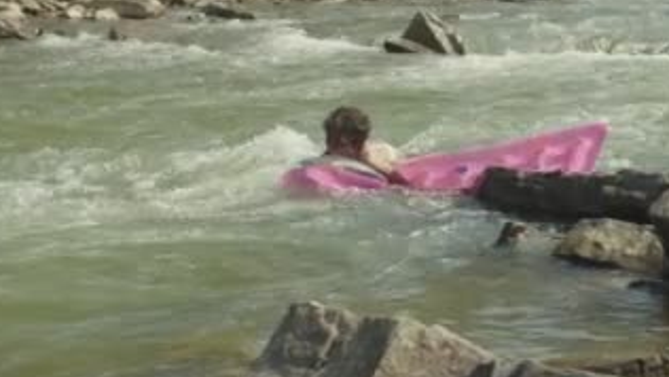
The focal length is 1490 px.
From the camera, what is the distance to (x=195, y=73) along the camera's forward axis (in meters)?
14.2

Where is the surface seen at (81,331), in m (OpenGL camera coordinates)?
(-0.99, -0.56, -5.88)

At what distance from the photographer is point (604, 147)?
33.0ft

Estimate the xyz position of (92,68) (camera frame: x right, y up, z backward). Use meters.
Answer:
(-2.34, 1.16, -14.42)

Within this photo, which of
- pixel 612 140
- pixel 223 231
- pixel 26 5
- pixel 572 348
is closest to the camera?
pixel 572 348

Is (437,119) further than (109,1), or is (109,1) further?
(109,1)

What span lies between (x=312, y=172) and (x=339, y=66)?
602 centimetres

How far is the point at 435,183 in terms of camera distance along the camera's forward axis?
8.74 metres

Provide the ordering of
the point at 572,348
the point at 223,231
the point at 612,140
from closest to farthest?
the point at 572,348 → the point at 223,231 → the point at 612,140

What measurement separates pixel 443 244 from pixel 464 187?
1305mm

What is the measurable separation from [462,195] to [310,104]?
3.85 meters

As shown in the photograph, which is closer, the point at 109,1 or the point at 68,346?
the point at 68,346

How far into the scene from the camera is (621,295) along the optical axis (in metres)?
6.40

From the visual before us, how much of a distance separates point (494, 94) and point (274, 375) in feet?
27.2

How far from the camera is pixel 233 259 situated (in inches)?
282

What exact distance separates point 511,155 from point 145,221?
2297mm

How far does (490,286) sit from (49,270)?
2013 millimetres

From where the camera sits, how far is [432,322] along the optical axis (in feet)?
19.5

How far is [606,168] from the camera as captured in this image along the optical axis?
930 cm

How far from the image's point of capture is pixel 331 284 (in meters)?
6.68

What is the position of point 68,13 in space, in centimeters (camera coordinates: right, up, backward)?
(-336, 221, -1888)

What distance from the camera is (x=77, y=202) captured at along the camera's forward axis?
27.9 ft

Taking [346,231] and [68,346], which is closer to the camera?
[68,346]
